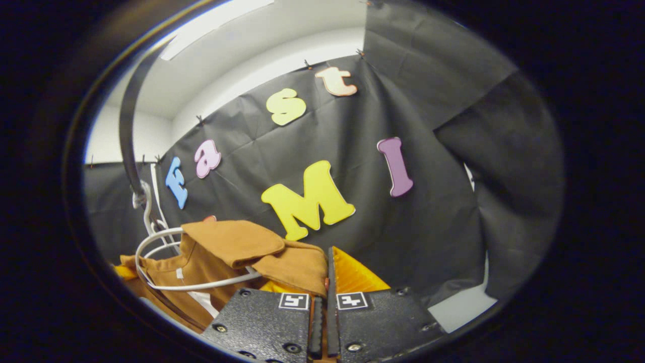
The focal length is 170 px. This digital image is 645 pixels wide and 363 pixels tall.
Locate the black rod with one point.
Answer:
(128, 126)

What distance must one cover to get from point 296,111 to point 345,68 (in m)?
0.509

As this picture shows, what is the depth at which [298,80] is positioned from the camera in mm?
785

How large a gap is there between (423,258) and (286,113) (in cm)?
111.8

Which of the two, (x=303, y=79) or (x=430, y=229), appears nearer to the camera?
(x=430, y=229)

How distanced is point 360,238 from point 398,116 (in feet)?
2.281

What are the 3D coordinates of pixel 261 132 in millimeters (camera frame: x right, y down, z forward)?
(-318, -307, 740)

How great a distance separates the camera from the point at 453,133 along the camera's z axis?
500 millimetres

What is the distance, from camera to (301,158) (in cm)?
70.3

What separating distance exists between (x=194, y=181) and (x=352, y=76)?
1.176 metres

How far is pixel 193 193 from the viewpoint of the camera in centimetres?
69.9

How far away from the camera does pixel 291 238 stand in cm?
65.3

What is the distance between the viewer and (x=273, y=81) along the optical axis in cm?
79.7

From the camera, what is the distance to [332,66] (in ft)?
2.602

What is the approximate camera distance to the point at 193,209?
2.294 feet

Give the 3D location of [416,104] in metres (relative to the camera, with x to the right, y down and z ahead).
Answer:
(0.475, -0.472, 0.628)

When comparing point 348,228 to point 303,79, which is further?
point 303,79
